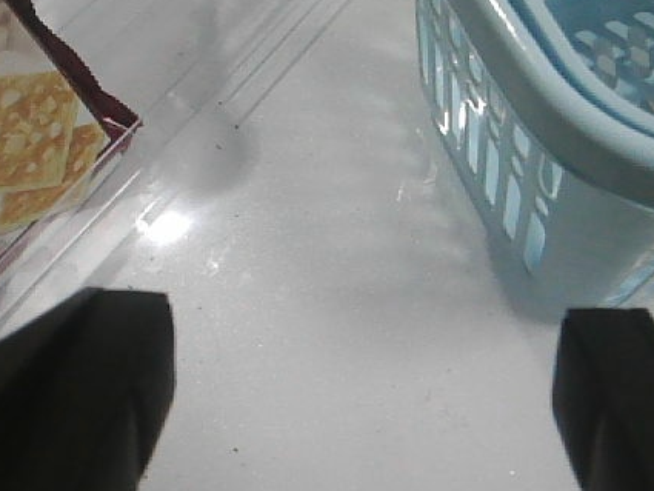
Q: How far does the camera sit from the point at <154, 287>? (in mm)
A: 375 mm
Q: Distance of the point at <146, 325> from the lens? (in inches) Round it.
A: 4 in
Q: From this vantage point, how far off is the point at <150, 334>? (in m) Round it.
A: 0.10 m
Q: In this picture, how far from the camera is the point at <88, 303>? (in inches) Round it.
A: 4 in
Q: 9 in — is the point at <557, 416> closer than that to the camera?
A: yes
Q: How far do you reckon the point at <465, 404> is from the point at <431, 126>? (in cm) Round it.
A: 15 cm
